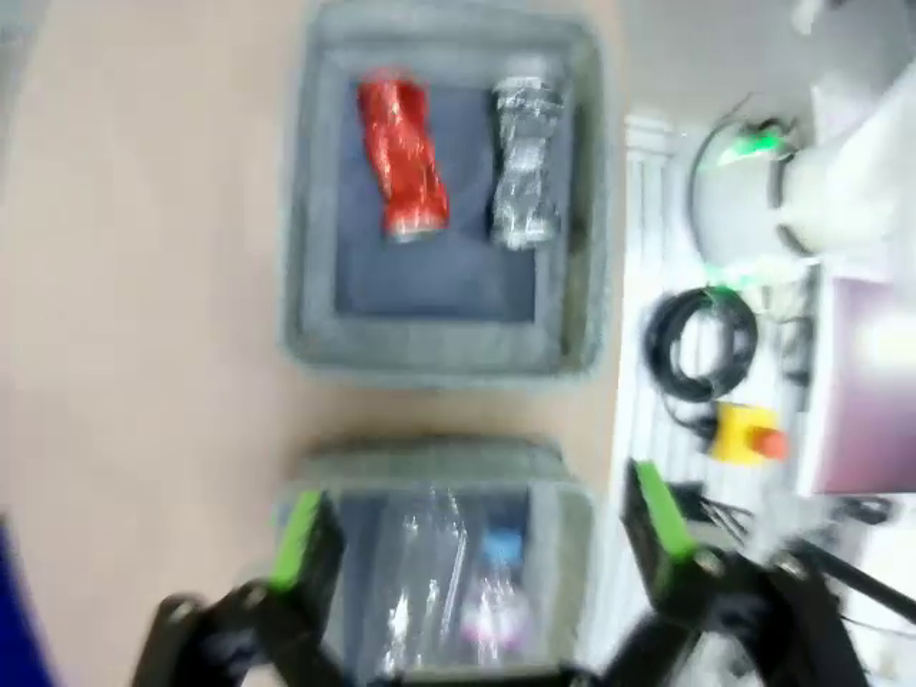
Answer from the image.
The silver can seen at column 524, row 163 lies at roughly 365 millimeters from the camera.
Edge to edge, the red can seen at column 401, row 155 spans 48 millimeters.
